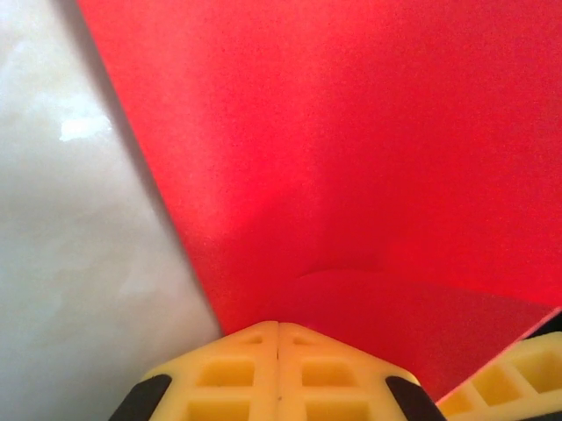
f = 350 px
Prompt: Quick one: depth of point (405, 320)? Report lengths in m. Roughly is fine.
Response: 0.07 m.

Prompt: How far is point (547, 388) from where the picture was taken? Report lengths in m. Roughly is fine.
Response: 0.06 m.

Prompt: Give the depth of point (219, 268) relative to the camera. Report lengths in m. Roughly is fine.
Response: 0.07 m.

Prompt: What is the distance between the camera and point (457, 296)? Report lengths in m. Roughly is fine.
Response: 0.07 m.

Prompt: dist point (405, 320) to point (457, 296)? Report lengths in m. Roughly is fine.
Response: 0.01 m.

Prompt: Need depth of point (88, 378) from the camera. Report lengths in m. Roughly is fine.
Response: 0.06 m.

